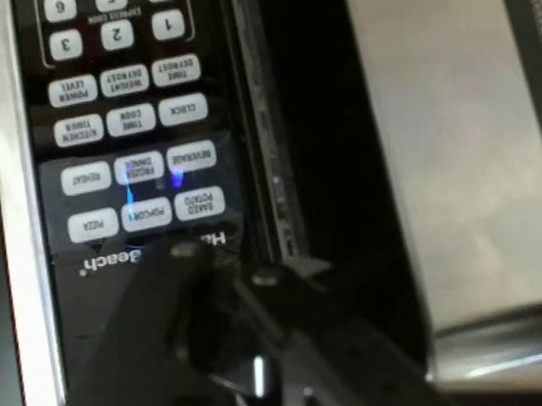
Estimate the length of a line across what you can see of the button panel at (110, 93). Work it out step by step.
Real size ≈ 7.5 cm
Edges: (25, 106), (232, 76)
Size in the image = √((232 − 25)² + (106 − 76)²) = 209 px
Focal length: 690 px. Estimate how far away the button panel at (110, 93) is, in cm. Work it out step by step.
Depth = focal length × real size / size in the image = 690 × 7.5 / 209 = 24.8 cm
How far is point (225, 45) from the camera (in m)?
0.253
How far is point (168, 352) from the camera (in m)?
0.101
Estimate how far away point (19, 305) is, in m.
0.241
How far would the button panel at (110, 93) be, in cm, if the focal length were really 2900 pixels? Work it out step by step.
Depth = focal length × real size / size in the image = 2900 × 7.5 / 209 = 104.1 cm
